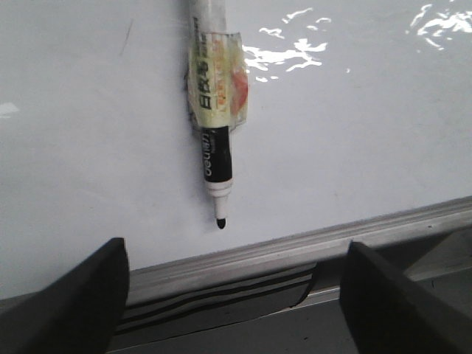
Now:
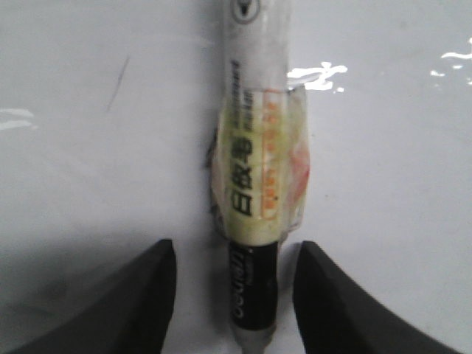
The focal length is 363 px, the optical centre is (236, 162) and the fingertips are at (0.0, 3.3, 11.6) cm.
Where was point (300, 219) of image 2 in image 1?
[244, 119]
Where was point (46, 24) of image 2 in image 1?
[79, 1]
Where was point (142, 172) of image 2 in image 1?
[144, 95]
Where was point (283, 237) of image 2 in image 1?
[232, 127]
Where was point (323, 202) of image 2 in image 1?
[260, 111]
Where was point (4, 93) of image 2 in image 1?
[56, 45]
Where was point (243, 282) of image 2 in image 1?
[210, 152]
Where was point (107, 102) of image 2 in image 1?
[120, 49]
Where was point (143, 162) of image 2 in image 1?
[144, 88]
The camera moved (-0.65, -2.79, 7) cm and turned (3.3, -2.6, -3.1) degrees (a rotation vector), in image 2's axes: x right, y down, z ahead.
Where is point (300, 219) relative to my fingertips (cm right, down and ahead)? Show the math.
Same point in image 1: (244, 119)
Lens distortion: small
Corrected for the turn = (244, 119) rotated by (-3.3, 2.6, 3.1) degrees = (262, 141)
Disparity in y = 141 − 219 = -78 px
Pixels from centre = 141 − 162 = -21 px
Depth = (focal length × move down − pixels from centre × move ahead) / disparity = (363 × (-2.79) − (-21) × 7) / (-78) = (-1012.77 − (-147)) / (-78) = -865.77 / (-78) = 11.1 cm
Right of the camera = (x − centre x) × depth / focal length = (300 − 236) × 11.1 / 363 = 2.0 cm
Down from the camera = (y − centre y) × depth / focal length = (219 − 162) × 11.1 / 363 = 1.7 cm
From the fingertips = (right, down, depth) − fingertips = (2.0, 1.7, 11.1) − (0.0, 3.3, 11.6) = (2.0, -1.6, -0.5) cm
Would closing now pinch that exact spot? maybe
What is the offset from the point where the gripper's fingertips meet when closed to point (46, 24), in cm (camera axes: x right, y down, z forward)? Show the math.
Same point in image 1: (79, 1)
Lens distortion: small
Corrected for the turn = (79, 1) rotated by (-3.3, 2.6, 3.1) degrees = (110, 21)
Disparity in x = 110 − 46 = 64 px
Pixels from centre = 110 − 236 = -126 px
Depth = (focal length × move right − pixels from centre × move ahead) / disparity = (363 × (-0.65) − (-126) × 7) / 64 = (-235.95 − (-882)) / 64 = 646.05 / 64 = 10.1 cm
Right of the camera = (x − centre x) × depth / focal length = (46 − 236) × 10.1 / 363 = -5.3 cm
Down from the camera = (y − centre y) × depth / focal length = (24 − 162) × 10.1 / 363 = -3.8 cm
From the fingertips = (right, down, depth) − fingertips = (-5.3, -3.8, 10.1) − (0.0, 3.3, 11.6) = (-5.3, -7.1, -1.5) cm
Would closing now pinch that exact spot? no
